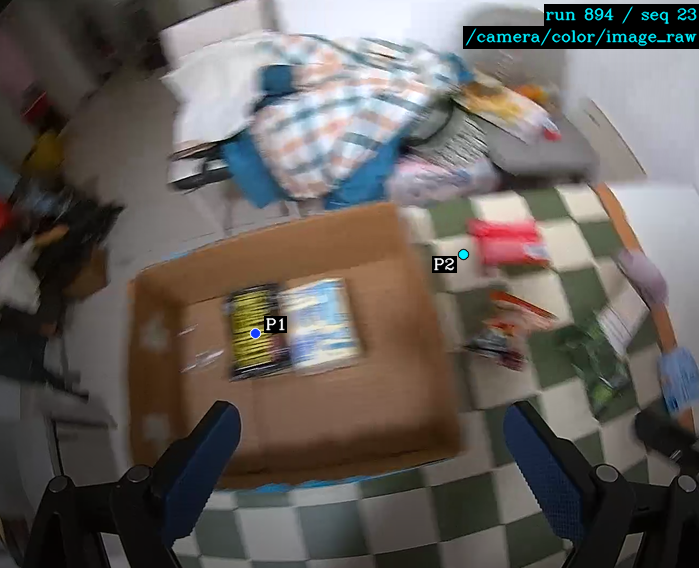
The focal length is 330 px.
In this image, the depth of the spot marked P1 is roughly 14.6 in.
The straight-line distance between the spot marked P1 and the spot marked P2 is 10.8 in.
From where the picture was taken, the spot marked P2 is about 15.9 in away.
